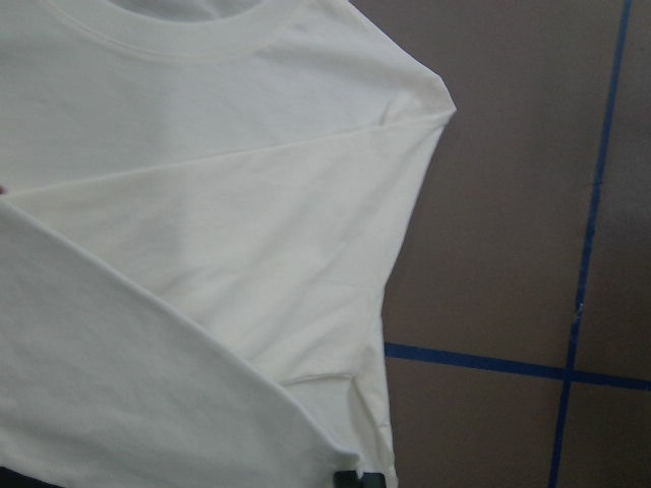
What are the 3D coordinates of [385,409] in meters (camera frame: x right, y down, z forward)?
(0.041, 0.113, 0.330)

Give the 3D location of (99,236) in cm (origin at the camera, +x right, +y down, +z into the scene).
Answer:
(-12.9, -0.6, 26.8)

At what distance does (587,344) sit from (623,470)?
0.130 meters

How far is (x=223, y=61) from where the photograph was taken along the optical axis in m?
0.301

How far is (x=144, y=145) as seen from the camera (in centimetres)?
28.1

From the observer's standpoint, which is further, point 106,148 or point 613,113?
point 613,113

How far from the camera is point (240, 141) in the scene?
305 millimetres

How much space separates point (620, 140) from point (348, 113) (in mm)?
292

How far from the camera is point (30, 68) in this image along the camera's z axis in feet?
0.848

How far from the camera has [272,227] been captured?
31.0cm

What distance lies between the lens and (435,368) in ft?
1.180

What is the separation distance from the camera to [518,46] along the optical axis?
404mm

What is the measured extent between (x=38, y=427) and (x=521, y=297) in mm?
350

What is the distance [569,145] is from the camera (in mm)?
425

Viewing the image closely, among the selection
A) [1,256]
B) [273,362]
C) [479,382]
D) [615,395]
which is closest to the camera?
[1,256]

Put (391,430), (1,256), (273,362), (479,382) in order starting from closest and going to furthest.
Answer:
1. (1,256)
2. (273,362)
3. (391,430)
4. (479,382)

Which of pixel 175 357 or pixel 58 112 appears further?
pixel 58 112

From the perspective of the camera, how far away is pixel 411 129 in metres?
0.355

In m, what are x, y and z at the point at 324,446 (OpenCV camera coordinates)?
(0.000, 0.092, 0.218)

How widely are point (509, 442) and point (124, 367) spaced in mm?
310

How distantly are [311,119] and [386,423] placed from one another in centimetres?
21.7

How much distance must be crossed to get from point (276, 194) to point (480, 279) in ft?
0.596

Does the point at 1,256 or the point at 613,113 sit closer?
the point at 1,256
